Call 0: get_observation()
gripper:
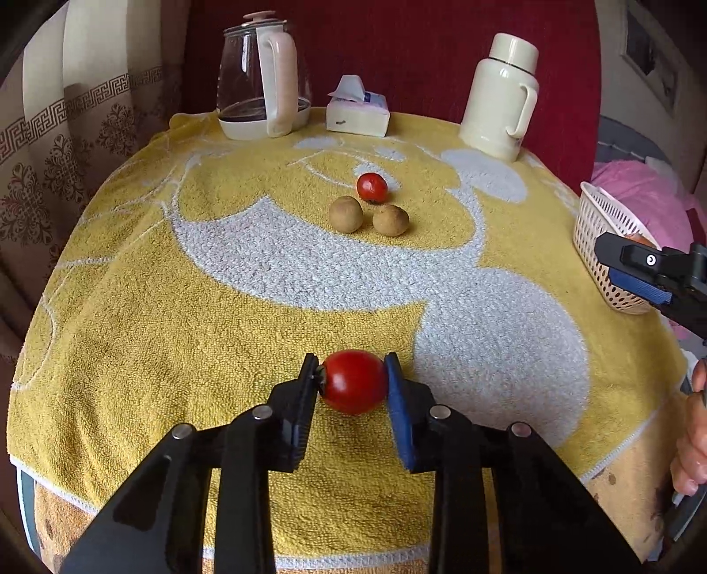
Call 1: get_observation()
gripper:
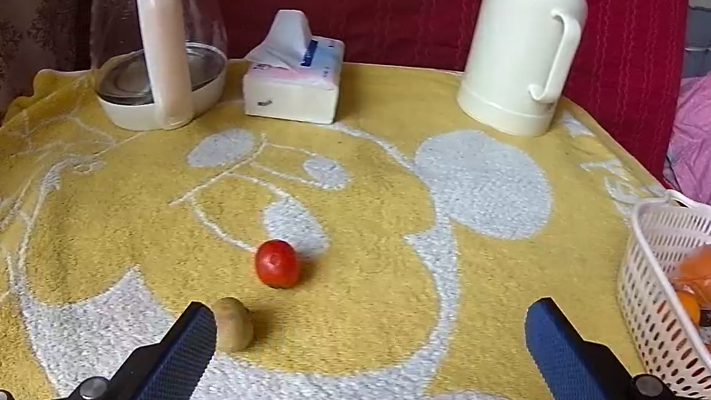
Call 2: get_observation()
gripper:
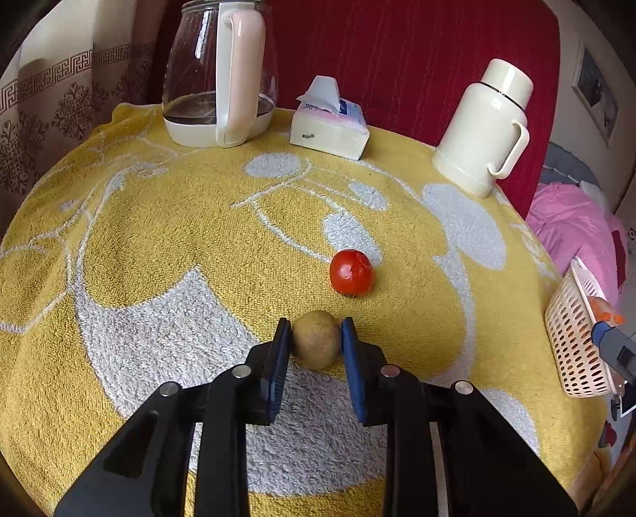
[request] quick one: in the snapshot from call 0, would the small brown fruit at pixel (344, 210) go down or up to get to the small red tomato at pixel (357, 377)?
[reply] Down.
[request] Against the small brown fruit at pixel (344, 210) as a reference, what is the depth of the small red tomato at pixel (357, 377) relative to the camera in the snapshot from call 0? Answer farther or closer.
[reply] Closer.
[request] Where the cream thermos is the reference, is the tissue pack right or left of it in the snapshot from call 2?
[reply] Left.
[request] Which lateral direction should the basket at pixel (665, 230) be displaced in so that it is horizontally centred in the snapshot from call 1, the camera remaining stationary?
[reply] Left.
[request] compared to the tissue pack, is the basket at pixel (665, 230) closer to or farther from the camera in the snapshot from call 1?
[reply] Closer.
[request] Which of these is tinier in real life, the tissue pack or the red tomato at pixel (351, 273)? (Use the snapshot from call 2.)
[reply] The red tomato.
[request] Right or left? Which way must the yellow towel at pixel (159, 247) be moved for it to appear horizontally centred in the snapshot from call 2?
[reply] Right.
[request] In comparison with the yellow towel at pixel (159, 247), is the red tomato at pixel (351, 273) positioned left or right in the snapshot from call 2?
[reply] Right.
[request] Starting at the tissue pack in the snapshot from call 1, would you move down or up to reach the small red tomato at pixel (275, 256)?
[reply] Down.
